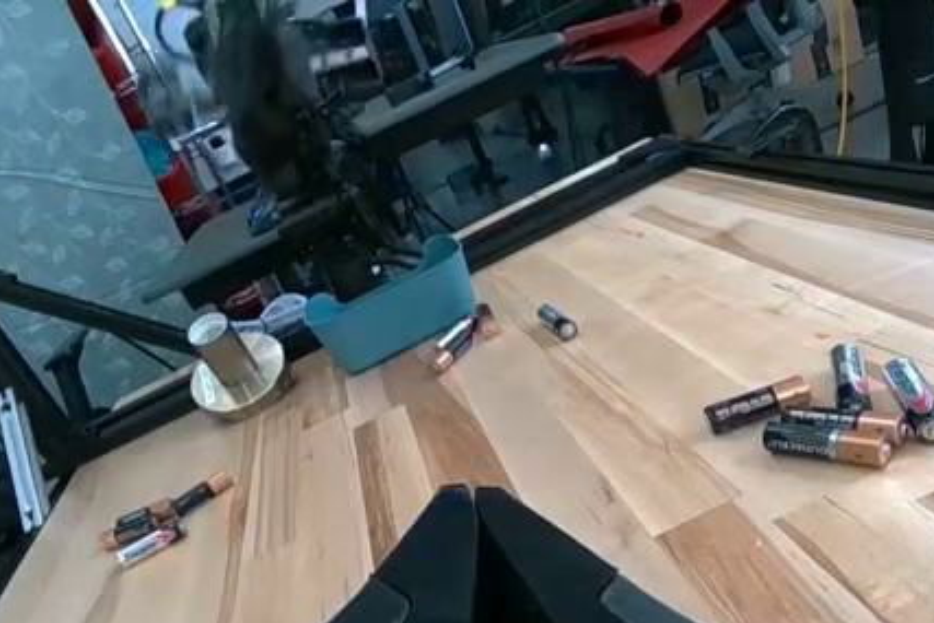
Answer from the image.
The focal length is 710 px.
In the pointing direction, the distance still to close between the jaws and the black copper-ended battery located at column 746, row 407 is 0.230 m.
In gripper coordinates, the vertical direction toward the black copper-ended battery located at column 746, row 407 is down.
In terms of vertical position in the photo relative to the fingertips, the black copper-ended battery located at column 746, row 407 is further up.
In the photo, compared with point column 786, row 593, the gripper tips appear higher.
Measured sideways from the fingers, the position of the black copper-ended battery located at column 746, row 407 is 0.153 m right.
